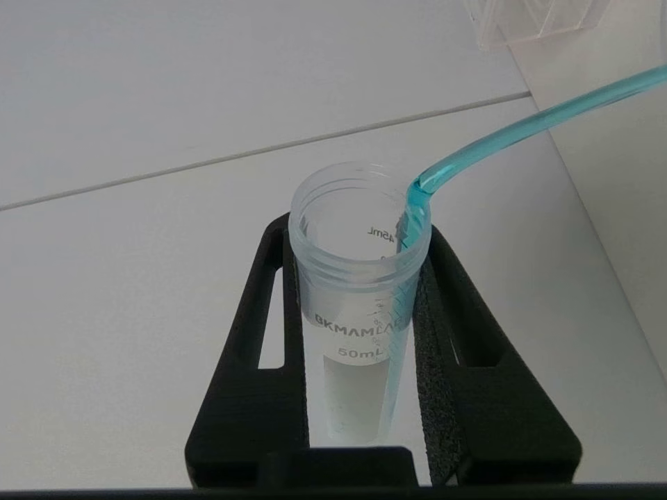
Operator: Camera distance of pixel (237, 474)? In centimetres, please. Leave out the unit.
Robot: 6.5
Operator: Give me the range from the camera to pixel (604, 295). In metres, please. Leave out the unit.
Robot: 0.325
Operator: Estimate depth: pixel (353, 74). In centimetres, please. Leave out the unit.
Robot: 43.4
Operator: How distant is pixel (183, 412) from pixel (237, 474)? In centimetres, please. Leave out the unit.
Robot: 30.3
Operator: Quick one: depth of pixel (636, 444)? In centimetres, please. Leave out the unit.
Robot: 28.9
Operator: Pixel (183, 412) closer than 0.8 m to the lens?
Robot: Yep
